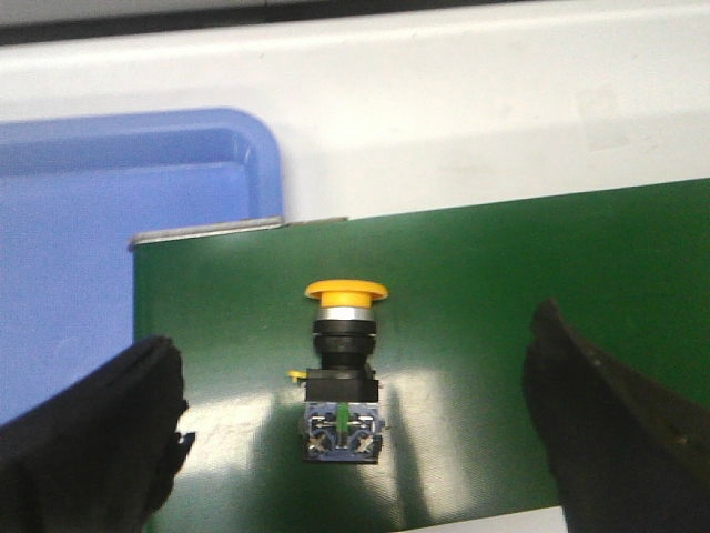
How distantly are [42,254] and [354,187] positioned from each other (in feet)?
0.620

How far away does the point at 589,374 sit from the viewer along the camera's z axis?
0.087 metres

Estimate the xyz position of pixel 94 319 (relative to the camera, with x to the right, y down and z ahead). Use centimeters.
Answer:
(-15.0, 4.4, 31.4)

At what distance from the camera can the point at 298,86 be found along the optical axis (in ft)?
1.195

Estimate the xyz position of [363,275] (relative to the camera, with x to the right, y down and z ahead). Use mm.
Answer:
(4, 17, 268)

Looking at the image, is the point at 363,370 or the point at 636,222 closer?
the point at 363,370

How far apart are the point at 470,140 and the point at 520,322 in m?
0.141

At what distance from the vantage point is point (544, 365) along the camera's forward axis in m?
0.103

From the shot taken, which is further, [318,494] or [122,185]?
[122,185]

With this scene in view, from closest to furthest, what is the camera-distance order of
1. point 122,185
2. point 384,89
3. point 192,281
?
point 192,281 → point 122,185 → point 384,89

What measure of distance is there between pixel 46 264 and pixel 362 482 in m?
0.221

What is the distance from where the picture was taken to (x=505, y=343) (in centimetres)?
26.2

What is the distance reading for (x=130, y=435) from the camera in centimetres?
8.7

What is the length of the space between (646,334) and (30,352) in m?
0.327

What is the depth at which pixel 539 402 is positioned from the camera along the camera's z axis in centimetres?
10.4

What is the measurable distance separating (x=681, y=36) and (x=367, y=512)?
38.3cm

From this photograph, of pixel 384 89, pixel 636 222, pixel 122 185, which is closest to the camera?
pixel 636 222

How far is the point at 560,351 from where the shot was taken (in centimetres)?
9.7

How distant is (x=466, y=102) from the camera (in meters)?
0.368

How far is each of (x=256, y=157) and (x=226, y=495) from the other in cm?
17.3

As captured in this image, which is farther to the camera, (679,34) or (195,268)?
(679,34)

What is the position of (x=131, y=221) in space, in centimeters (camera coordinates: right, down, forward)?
(-13.5, -1.2, 32.8)

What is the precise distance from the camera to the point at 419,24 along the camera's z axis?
0.387m
